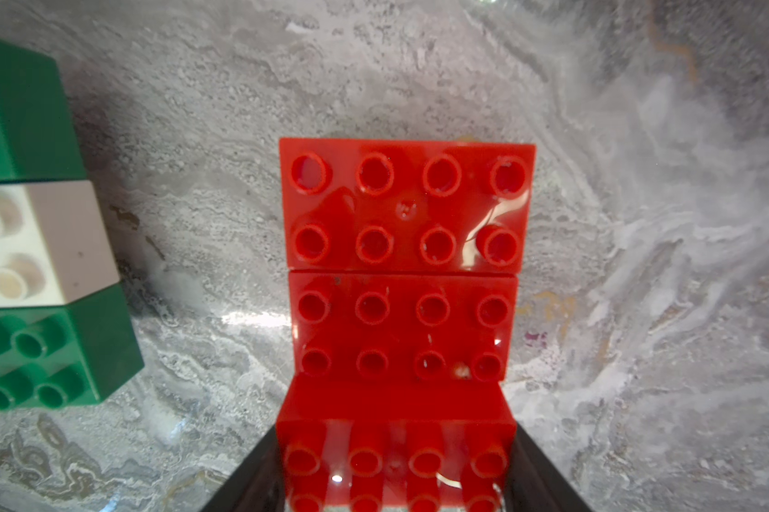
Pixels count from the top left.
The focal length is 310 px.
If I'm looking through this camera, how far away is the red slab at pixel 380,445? 79 millimetres
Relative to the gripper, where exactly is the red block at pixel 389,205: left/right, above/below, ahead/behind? left: 1 millimetre / up: 66 millimetres / forward: 12 millimetres
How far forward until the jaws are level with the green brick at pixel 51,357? 7 millimetres
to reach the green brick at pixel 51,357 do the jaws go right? no
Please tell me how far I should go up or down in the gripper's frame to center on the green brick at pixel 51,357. up: 23 millimetres
